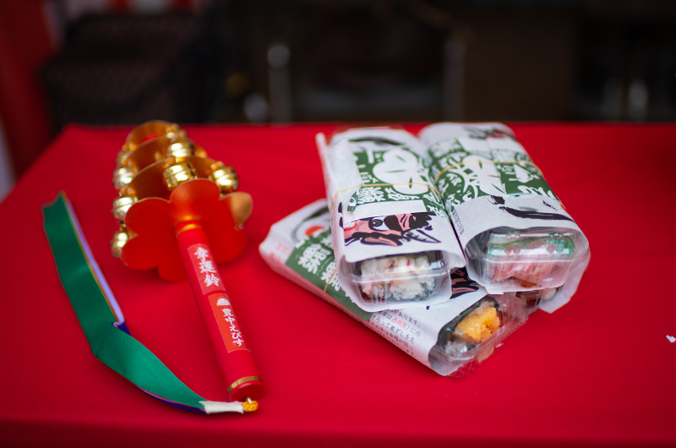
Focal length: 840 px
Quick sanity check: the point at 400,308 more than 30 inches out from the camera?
no
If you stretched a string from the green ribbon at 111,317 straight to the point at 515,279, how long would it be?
I'd say 11.1 inches.
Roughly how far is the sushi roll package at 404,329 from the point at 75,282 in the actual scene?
Somewhere around 10.3 inches.
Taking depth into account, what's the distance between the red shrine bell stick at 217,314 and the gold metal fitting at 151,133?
About 7.7 inches apart.
